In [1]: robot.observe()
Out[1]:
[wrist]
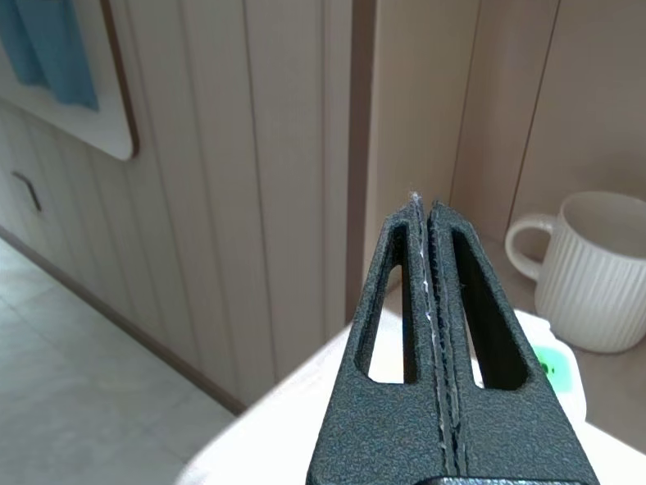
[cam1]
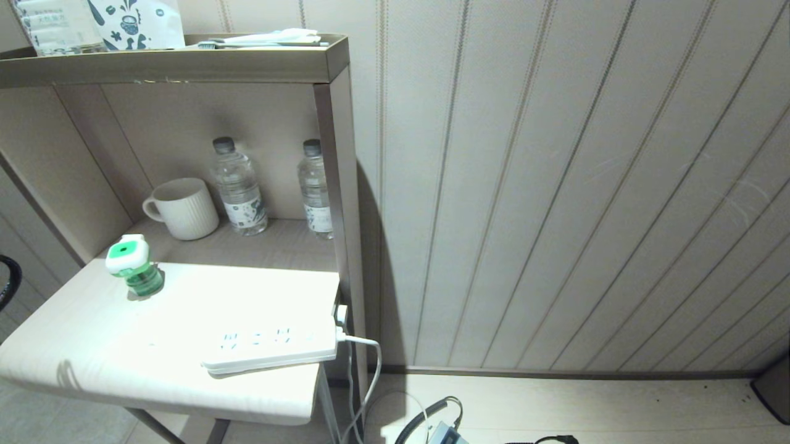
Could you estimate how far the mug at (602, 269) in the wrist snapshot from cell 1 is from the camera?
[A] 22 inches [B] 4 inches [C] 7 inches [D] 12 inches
[D] 12 inches
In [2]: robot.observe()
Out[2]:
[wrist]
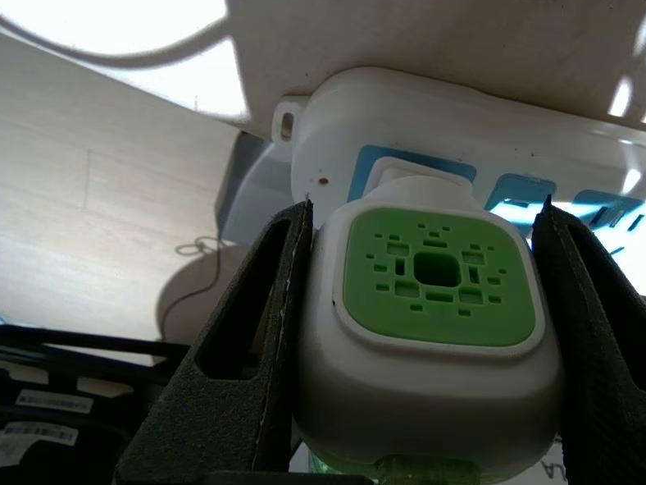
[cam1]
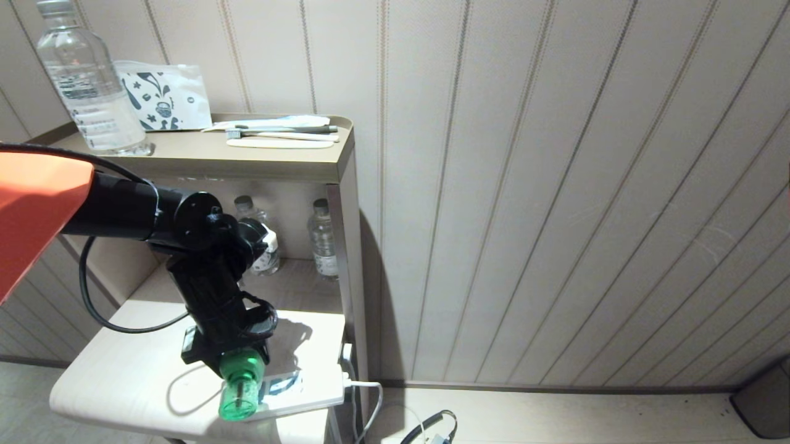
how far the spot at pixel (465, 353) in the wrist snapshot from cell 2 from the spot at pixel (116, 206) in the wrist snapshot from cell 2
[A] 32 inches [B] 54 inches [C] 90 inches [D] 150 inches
[B] 54 inches
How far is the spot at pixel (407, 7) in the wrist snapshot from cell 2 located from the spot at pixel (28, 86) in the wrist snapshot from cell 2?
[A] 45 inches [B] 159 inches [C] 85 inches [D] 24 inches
[A] 45 inches
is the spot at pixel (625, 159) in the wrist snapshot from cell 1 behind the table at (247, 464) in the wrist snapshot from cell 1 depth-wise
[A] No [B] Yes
[B] Yes
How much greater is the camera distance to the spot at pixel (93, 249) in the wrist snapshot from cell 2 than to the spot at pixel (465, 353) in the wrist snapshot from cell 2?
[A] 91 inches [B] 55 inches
[B] 55 inches
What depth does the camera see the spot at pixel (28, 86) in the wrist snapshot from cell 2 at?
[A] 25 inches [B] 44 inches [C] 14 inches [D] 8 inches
[B] 44 inches
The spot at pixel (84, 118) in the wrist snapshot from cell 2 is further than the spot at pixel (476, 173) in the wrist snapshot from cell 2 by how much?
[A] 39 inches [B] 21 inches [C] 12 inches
[A] 39 inches
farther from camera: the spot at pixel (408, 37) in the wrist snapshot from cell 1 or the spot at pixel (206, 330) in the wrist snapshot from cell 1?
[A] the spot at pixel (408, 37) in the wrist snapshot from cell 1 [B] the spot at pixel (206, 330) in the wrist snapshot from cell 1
[B] the spot at pixel (206, 330) in the wrist snapshot from cell 1
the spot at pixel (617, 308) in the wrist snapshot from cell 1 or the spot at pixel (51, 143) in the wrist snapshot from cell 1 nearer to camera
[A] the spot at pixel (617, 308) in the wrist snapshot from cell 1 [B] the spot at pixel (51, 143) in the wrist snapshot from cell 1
[A] the spot at pixel (617, 308) in the wrist snapshot from cell 1
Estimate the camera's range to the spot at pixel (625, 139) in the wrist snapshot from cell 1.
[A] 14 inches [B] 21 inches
[A] 14 inches
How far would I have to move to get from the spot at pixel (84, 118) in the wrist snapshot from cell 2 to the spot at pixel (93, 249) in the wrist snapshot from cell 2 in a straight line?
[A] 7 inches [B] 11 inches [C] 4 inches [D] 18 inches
[D] 18 inches
